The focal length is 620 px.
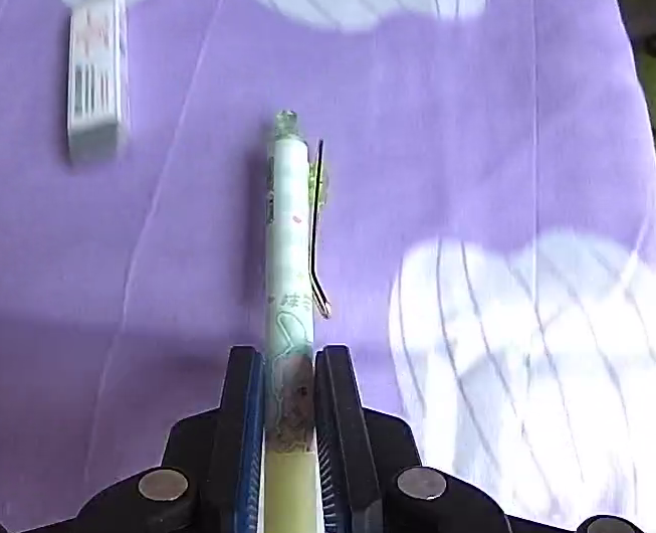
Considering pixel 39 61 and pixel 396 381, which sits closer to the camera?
pixel 396 381

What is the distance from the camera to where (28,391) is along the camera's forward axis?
14.6cm

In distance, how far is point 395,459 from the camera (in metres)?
0.091

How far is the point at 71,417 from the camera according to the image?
0.143 metres

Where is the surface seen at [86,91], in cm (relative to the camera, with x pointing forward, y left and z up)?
(15.9, 6.7, 4.8)

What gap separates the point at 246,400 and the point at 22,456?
0.079 metres

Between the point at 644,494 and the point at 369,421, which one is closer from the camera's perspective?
the point at 369,421

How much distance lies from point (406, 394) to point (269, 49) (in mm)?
102

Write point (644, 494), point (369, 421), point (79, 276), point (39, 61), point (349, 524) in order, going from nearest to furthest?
point (349, 524) < point (369, 421) < point (644, 494) < point (79, 276) < point (39, 61)

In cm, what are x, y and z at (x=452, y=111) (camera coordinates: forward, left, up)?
(16.0, -3.4, 4.1)

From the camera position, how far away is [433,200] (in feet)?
0.502

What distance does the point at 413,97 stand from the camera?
16.2 cm

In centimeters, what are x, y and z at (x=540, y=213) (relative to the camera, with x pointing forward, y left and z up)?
(15.0, -5.4, 1.3)

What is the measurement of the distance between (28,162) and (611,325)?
0.541ft

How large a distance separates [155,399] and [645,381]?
119mm

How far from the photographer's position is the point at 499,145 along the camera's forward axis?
0.513ft

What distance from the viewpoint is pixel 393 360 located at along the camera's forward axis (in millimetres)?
142

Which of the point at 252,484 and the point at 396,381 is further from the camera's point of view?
the point at 396,381

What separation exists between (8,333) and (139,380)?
0.134 ft

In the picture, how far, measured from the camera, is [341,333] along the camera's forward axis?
0.145 meters

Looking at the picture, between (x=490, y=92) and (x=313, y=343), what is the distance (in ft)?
0.277

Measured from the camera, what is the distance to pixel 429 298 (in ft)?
0.479

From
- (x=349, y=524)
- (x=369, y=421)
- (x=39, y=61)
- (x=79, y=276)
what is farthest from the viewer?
(x=39, y=61)
